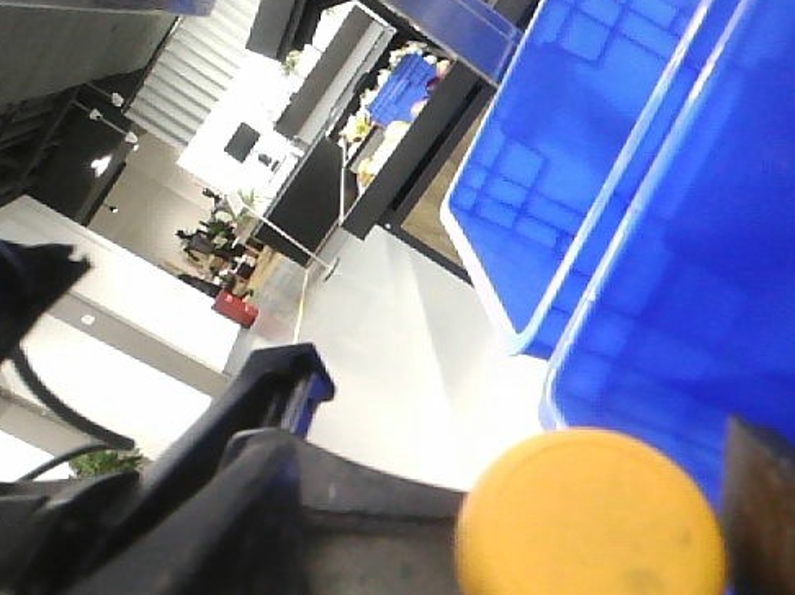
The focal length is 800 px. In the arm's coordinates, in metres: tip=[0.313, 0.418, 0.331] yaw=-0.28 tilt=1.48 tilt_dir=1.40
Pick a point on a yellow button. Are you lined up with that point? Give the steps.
Yellow button: at (591, 564)
Where the gripper would land if lowered straight down: (514, 492)
Gap right in the picture ≈ 0.004 m
Gap up in the picture ≈ -0.011 m
Picture right, in the arm's axes = (cos(yaw), sin(yaw)) = (cos(-0.28), sin(-0.28)) = (0.961, -0.276)
Picture up, in the arm's axes = (-sin(yaw), cos(yaw)) = (0.276, 0.961)
Move = gap right × picture right + gap up × picture up = 0.004 × (0.961, -0.276) + (-0.011) × (0.276, 0.961) = (0.001, -0.012) m
Target = tip + move = (0.313, 0.418) + (0.001, -0.012) = (0.314, 0.406) m
Distance to move = √(0.001² + (-0.012)²) = 0.012 m
Lined up (within 0.02 m)? 0.012 < 0.02, so yes
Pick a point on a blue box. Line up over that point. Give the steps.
Blue box: at (736, 298)
Where the gripper would land if lowered straight down: (514, 492)
Gap right in the picture ≈ -0.027 m (measured in the arm's xy plane; from this camera angle, the point appears right of the landing spot)
Gap up in the picture ≈ 0.291 m
Picture right, in the arm's axes = (cos(yaw), sin(yaw)) = (cos(-0.28), sin(-0.28)) = (0.961, -0.276)
Picture up, in the arm's axes = (-sin(yaw), cos(yaw)) = (0.276, 0.961)
Move = gap right × picture right + gap up × picture up = -0.027 × (0.961, -0.276) + 0.291 × (0.276, 0.961) = (0.054, 0.287) m
Target = tip + move = (0.313, 0.418) + (0.054, 0.287) = (0.367, 0.705) m
Distance to move = √(0.054² + 0.287²) = 0.292 m
Already lined up (within 0.02 m)? 0.292 ≥ 0.02, so no
